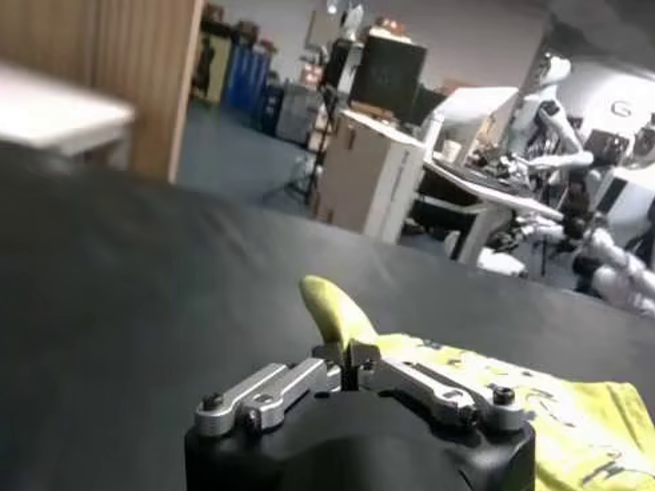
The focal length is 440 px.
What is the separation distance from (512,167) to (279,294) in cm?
268.9

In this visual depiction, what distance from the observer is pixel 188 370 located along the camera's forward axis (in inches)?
10.78

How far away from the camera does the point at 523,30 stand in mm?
6752

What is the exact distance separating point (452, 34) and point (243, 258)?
743.3 cm

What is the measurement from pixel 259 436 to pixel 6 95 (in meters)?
0.921

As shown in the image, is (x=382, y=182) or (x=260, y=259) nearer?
(x=260, y=259)

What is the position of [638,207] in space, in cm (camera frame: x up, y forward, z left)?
(16.3, 186.6, -133.8)

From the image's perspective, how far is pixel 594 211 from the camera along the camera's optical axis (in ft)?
6.407

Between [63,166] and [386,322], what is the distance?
0.421 metres

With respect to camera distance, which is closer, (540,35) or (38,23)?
(38,23)

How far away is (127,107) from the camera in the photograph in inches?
41.22

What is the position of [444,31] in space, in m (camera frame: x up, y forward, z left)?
(3.321, 6.779, -1.825)

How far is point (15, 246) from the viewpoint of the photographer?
0.339m

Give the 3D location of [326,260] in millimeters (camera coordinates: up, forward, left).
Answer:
(-18, 497, 2)

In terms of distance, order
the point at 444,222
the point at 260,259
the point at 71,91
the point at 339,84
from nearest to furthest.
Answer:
the point at 260,259
the point at 71,91
the point at 339,84
the point at 444,222

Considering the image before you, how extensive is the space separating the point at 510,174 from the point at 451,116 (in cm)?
51.7

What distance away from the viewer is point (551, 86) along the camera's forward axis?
2848mm

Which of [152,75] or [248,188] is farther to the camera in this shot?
[248,188]

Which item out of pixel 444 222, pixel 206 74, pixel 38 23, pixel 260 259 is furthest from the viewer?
pixel 206 74

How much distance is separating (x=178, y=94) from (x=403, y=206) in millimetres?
670

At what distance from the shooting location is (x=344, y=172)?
155.0 centimetres

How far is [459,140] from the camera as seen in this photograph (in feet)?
8.380

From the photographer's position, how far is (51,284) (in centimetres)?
30.9
